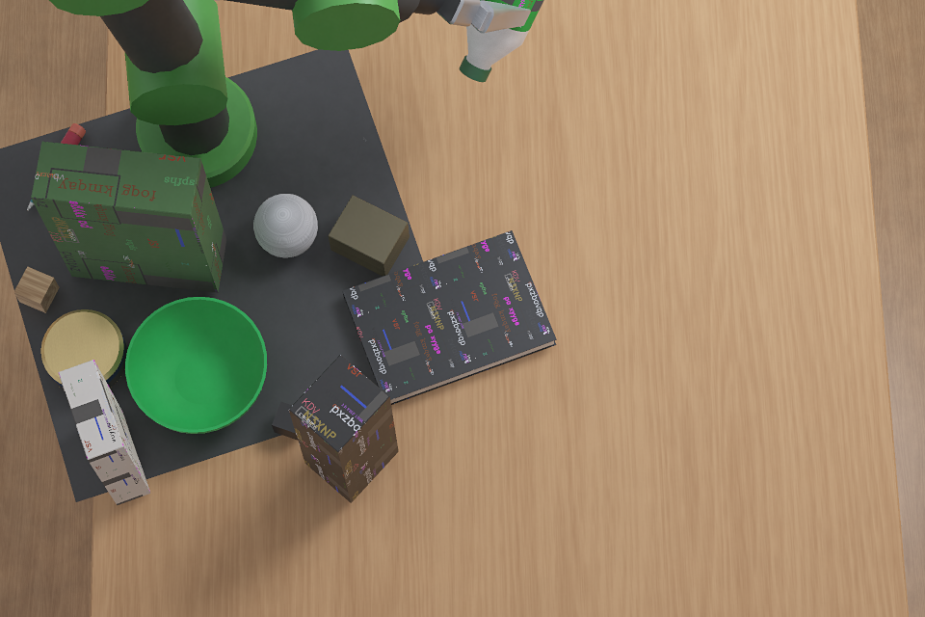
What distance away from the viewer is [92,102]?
3.353m

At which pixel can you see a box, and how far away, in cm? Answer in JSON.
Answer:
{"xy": [130, 216], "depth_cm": 224.3}

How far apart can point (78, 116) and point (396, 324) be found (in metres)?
1.104

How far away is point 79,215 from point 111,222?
0.031 meters

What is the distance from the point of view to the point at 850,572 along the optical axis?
2.327 meters

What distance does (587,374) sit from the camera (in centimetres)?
239.8

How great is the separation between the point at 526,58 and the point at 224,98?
0.385 metres

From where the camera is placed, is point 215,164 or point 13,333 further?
point 13,333

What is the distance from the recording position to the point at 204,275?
2384mm

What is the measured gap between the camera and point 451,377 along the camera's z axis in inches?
93.70

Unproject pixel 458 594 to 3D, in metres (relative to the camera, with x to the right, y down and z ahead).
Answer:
(-0.004, 0.286, 2.326)

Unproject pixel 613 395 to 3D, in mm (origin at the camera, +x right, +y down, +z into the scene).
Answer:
(155, 90, 2390)

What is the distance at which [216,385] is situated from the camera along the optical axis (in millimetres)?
2396

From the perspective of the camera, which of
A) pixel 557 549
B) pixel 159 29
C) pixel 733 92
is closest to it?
pixel 159 29

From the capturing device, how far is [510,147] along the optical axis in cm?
248.1

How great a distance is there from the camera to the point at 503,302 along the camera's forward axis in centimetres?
240.5

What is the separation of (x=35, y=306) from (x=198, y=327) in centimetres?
17.3

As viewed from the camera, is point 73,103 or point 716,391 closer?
point 716,391
